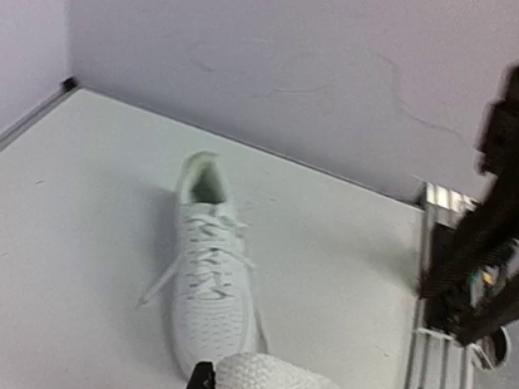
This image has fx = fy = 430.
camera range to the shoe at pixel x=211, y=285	17.9 inches
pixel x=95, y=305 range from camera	19.1 inches
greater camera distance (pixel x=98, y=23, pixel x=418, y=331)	Pixel x=98, y=23
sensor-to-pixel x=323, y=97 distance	27.5 inches
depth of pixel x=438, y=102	25.1 inches
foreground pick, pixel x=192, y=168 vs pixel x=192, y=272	Pixel x=192, y=272
